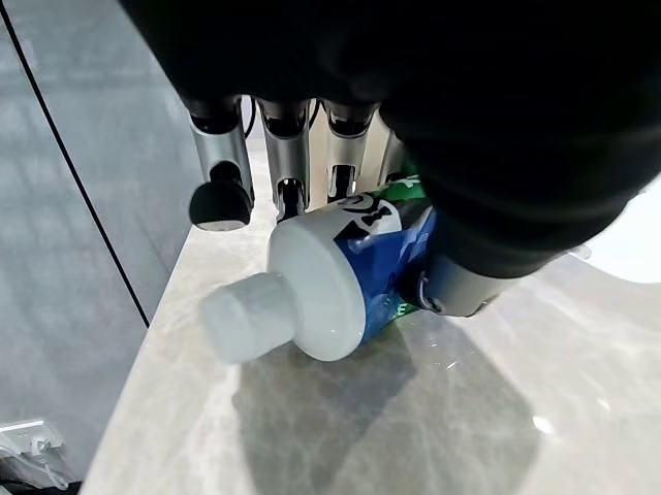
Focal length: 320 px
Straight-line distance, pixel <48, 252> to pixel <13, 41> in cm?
Somewhere around 28 cm.

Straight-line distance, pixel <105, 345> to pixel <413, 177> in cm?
Somewhere around 67 cm.

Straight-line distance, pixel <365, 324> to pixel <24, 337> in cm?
Somewhere around 72 cm.

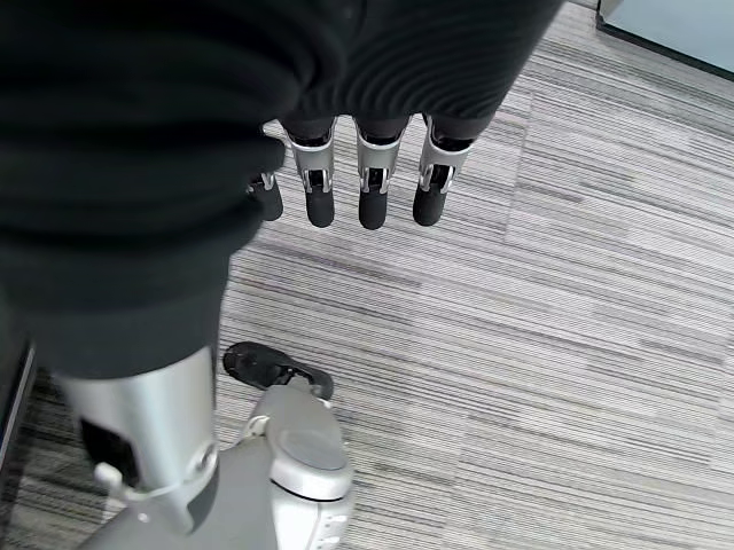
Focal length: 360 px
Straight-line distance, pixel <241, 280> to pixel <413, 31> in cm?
Somewhere around 59 cm.

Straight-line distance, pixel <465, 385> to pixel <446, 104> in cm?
Somewhere around 60 cm.

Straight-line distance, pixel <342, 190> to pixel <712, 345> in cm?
Somewhere around 72 cm.

